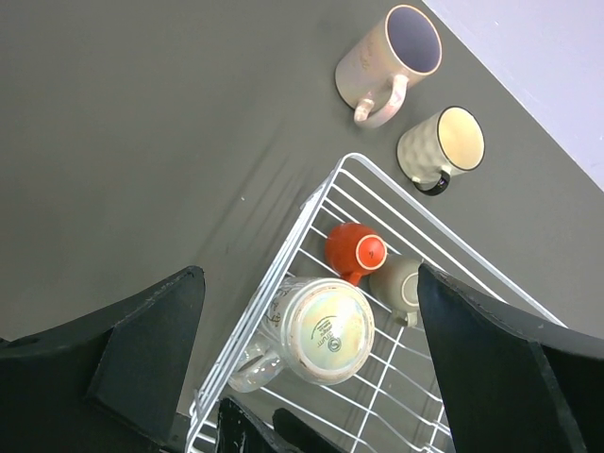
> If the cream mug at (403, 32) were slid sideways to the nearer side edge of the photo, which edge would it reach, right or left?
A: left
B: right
B
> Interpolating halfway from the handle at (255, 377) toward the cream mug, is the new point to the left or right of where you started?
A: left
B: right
B
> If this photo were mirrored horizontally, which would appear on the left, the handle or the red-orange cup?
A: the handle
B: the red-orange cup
B
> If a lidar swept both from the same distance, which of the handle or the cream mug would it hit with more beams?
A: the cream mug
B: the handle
A
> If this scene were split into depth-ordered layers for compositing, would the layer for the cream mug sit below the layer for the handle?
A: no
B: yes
B
